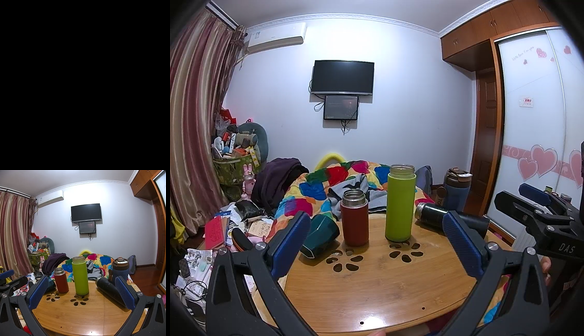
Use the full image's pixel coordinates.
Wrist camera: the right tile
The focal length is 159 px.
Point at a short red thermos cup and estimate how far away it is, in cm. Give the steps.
Position in the image: (354, 218)
Edges: (341, 218), (368, 217)
Apparent size = √((368 - 341)² + (218 - 217)²) = 27 px
Real size ≈ 5.9 cm
Depth = focal length · real size / apparent size = 159 · 5.9 / 27 = 34.7 cm
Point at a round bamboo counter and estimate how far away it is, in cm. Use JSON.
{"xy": [377, 284], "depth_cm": 23.0}
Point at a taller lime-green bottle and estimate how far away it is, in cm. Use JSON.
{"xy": [399, 203], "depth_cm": 33.4}
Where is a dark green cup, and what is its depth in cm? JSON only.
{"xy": [320, 237], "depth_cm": 29.0}
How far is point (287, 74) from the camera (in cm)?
152.7
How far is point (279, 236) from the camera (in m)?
0.075
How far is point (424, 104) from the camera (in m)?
2.049
